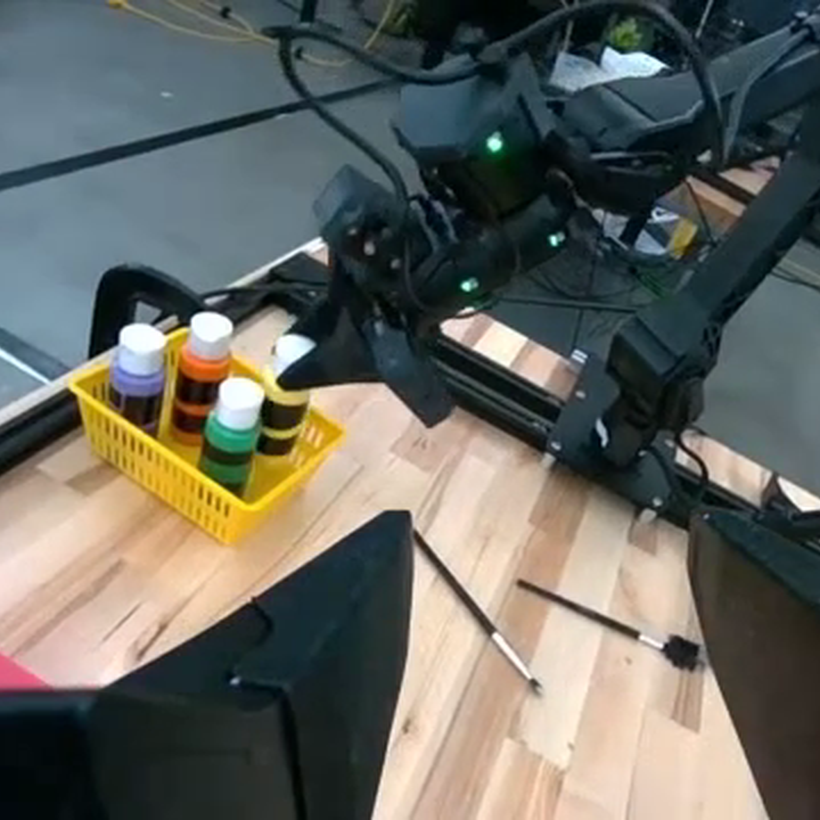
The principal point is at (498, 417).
What is the position of the bottle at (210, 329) relative to the gripper's fingertip point, as x, y, z in millimetres with camera axes x right, y down, z forward? (-203, -78, 387)
